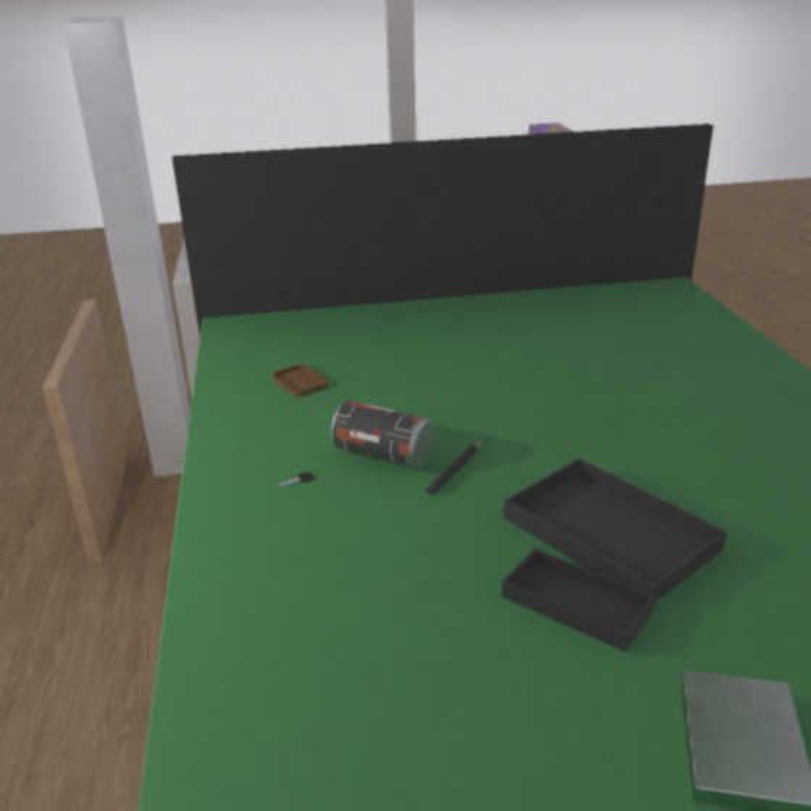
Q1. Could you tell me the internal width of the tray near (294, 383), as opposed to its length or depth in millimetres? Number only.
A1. 55

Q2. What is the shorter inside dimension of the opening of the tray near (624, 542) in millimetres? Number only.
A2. 127

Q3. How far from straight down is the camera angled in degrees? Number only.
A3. 61

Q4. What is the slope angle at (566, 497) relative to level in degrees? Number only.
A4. 0

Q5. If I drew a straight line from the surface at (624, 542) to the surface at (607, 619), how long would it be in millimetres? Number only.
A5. 128

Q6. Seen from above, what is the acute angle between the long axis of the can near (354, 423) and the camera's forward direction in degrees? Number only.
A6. 62

